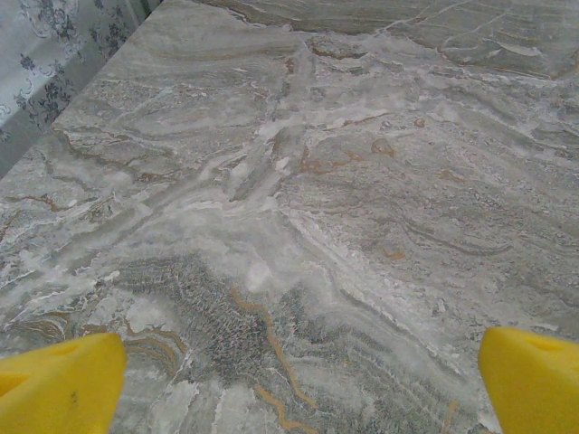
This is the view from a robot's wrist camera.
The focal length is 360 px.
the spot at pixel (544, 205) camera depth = 18.1 centimetres.
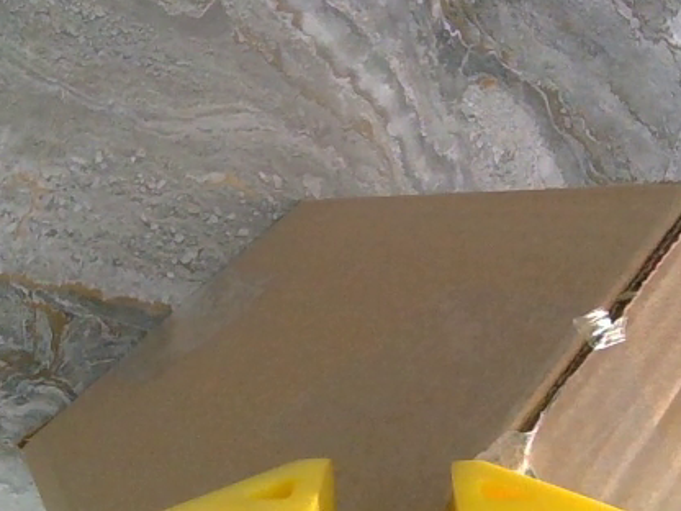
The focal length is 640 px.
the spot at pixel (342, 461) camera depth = 10.8 centimetres.
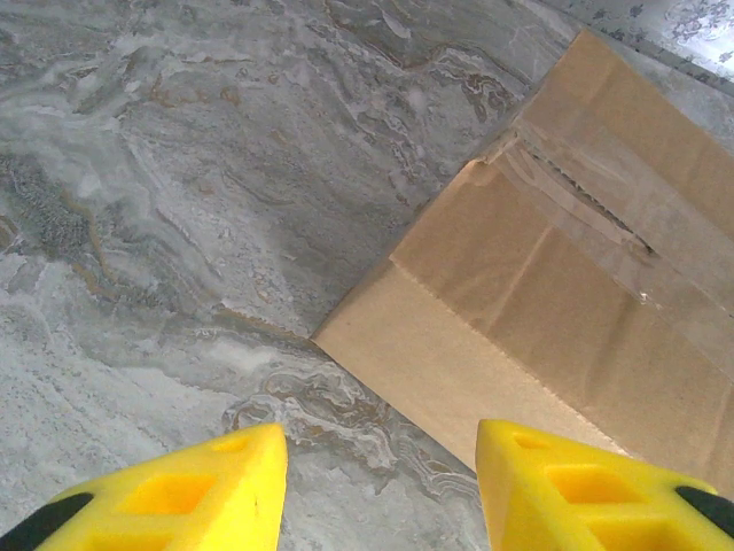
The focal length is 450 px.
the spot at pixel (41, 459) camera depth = 22.3 centimetres.
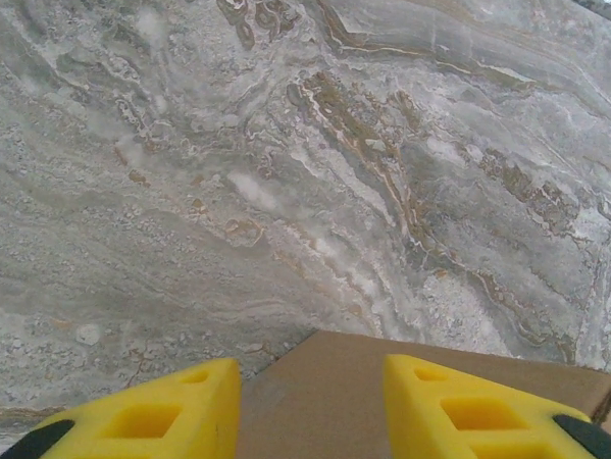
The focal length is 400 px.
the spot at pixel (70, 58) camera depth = 20.8 centimetres.
